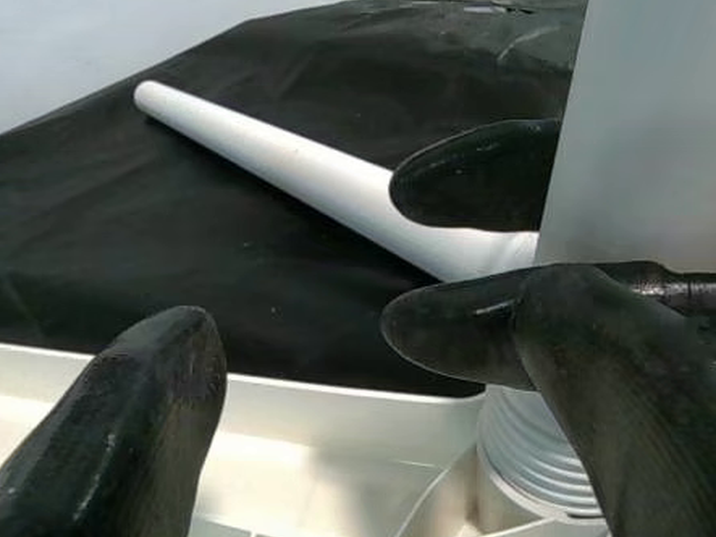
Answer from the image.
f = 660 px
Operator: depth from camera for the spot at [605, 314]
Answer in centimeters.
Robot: 8.2 cm
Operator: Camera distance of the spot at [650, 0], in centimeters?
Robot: 11.1 cm
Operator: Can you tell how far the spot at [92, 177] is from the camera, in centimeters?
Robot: 42.0 cm
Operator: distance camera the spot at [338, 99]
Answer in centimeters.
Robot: 46.1 cm
